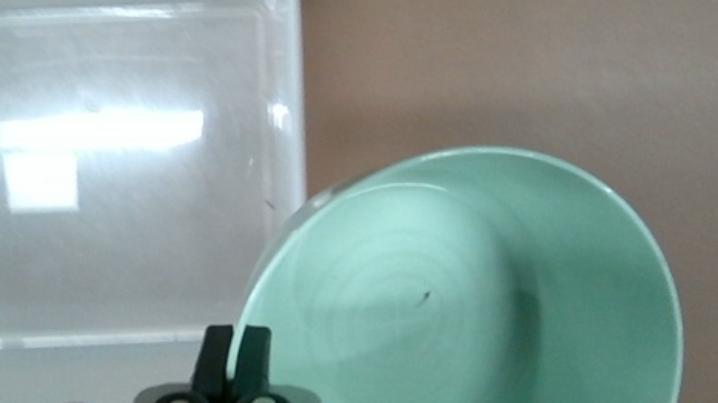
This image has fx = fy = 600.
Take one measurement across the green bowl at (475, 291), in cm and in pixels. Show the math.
Physical size ≈ 11.5 cm
Edges: (285, 228), (679, 382)
Size in pixels = sqrt((679 - 285)^2 + (382 - 228)^2) = 423 px
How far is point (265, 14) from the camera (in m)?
0.38
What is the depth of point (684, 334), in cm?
39.2
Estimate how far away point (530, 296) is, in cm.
20.3
